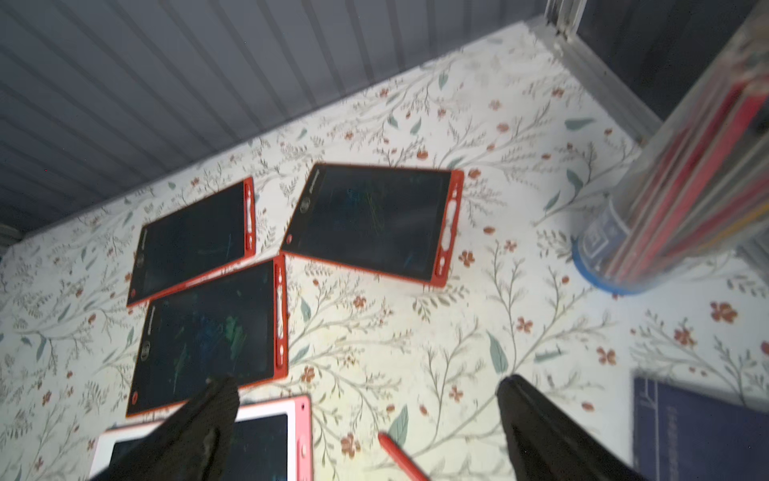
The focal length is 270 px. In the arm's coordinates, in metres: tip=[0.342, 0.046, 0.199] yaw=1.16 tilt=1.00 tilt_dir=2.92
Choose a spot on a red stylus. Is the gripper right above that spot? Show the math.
Red stylus: pixel (401, 458)
Spot straight below the gripper: (431, 395)
Error right in the image ≈ -0.028 m
Error up in the image ≈ -0.045 m
Image right, in the arm's axes = (cos(yaw), sin(yaw)) = (cos(1.16), sin(1.16)) = (0.399, 0.917)
Image up, in the arm's axes = (-sin(yaw), cos(yaw)) = (-0.917, 0.399)
Move = error right × image right + error up × image up = -0.028 × (0.399, 0.917) + (-0.045) × (-0.917, 0.399) = (0.030, -0.044) m
Target = tip + move = (0.342, 0.046) + (0.030, -0.044) = (0.372, 0.002) m
Length of the move = √(0.030² + (-0.044)²) = 0.053 m
Lined up (within 0.02 m)? 0.053 ≥ 0.02, so no
